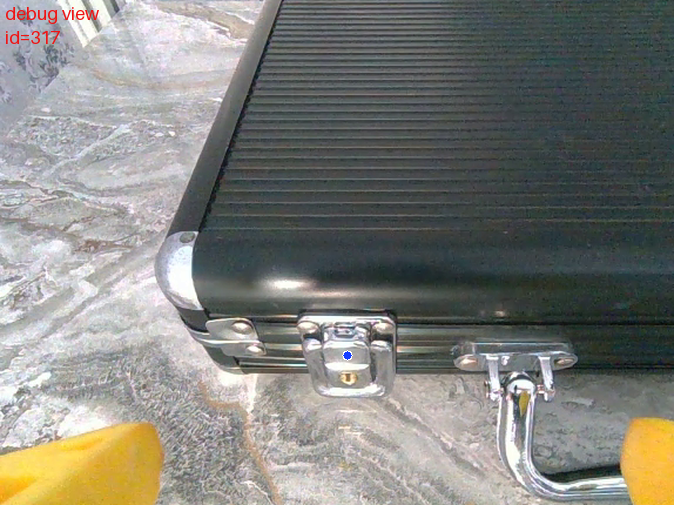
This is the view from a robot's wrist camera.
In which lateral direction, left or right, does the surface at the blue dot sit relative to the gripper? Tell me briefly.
I'm going with left.

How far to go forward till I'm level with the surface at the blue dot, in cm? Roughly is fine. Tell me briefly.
It's 4 cm.

